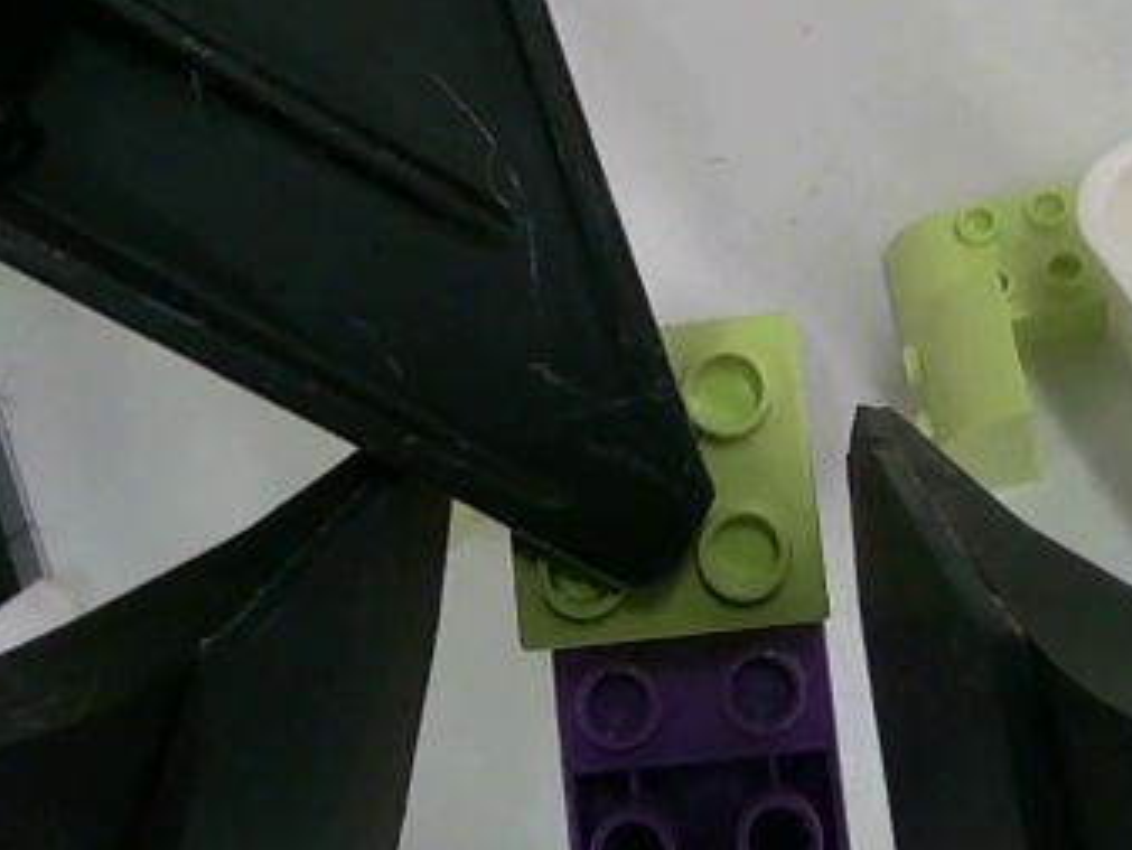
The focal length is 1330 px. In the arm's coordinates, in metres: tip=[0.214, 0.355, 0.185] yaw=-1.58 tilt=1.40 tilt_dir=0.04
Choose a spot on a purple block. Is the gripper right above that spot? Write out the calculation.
Purple block: pixel (700, 740)
Spot straight below the gripper: (648, 443)
Gap right in the image ~ 0.005 m
Gap up in the image ~ -0.032 m
Image right, in the arm's axes = (cos(yaw), sin(yaw)) = (cos(-1.58), sin(-1.58)) = (-0.009, -1.000)
Image up, in the arm's axes = (-sin(yaw), cos(yaw)) = (1.000, -0.009)
Move = gap right * image right + gap up * image up = 0.005 * (-0.009, -1.000) + (-0.032) * (1.000, -0.009) = (-0.032, -0.005) m
Target = tip + move = (0.214, 0.355) + (-0.032, -0.005) = (0.182, 0.350) m
Distance to move = sqrt((-0.032)**2 + (-0.005)**2) = 0.032 m
Lined up (within 0.02 m)? 0.032 >= 0.02, so no
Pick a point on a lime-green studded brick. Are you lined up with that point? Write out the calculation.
Lime-green studded brick: pixel (750, 572)
Spot straight below the gripper: (648, 443)
Gap right in the image ~ 0.013 m
Gap up in the image ~ -0.018 m
Image right, in the arm's axes = (cos(yaw), sin(yaw)) = (cos(-1.58), sin(-1.58)) = (-0.009, -1.000)
Image up, in the arm's axes = (-sin(yaw), cos(yaw)) = (1.000, -0.009)
Move = gap right * image right + gap up * image up = 0.013 * (-0.009, -1.000) + (-0.018) * (1.000, -0.009) = (-0.018, -0.013) m
Target = tip + move = (0.214, 0.355) + (-0.018, -0.013) = (0.196, 0.342) m
Distance to move = sqrt((-0.018)**2 + (-0.013)**2) = 0.022 m
Lined up (within 0.02 m)? 0.022 >= 0.02, so no
